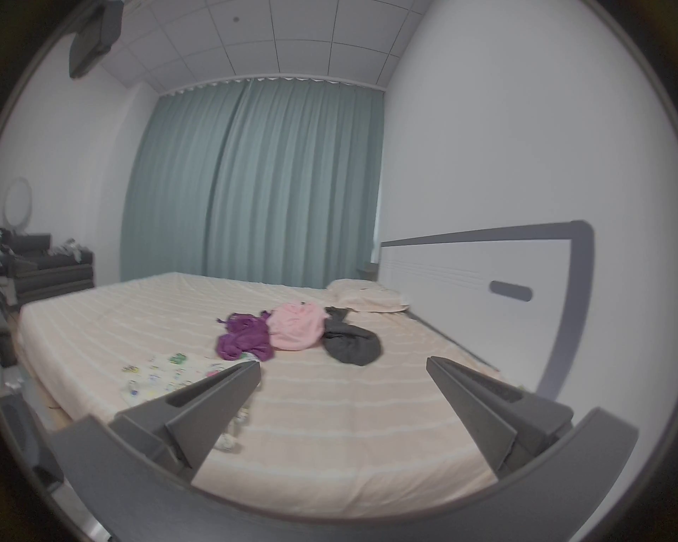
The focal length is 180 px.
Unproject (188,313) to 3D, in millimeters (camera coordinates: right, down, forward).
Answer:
(-654, 186, 646)

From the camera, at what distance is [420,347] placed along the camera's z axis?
2.066 feet

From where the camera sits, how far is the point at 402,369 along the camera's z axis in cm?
48.7

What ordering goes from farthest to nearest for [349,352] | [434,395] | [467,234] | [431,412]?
[467,234] → [349,352] → [434,395] → [431,412]

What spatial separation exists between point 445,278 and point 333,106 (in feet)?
7.45

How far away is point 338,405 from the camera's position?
0.34m

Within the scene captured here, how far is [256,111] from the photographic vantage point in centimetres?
160.9

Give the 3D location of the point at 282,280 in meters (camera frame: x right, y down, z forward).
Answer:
(-0.572, 0.095, 1.815)

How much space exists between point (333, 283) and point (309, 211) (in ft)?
2.59

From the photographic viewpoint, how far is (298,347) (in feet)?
1.80

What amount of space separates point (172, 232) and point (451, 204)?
2553 millimetres

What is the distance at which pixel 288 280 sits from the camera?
71.75 inches

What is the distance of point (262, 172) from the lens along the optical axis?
1.69 m

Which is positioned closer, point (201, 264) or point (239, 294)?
point (239, 294)

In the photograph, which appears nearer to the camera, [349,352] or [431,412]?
[431,412]

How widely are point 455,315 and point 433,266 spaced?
279 mm

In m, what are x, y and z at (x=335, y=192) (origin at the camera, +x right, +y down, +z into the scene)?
(-0.038, -0.815, 1.825)

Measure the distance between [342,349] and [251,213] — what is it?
170.7 centimetres

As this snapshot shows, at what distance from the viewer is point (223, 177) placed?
1632 mm

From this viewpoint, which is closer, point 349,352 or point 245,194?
point 349,352

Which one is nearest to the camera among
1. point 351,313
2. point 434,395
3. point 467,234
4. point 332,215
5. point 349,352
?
point 434,395

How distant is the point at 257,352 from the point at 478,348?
70.4 cm

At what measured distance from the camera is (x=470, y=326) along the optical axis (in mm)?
552
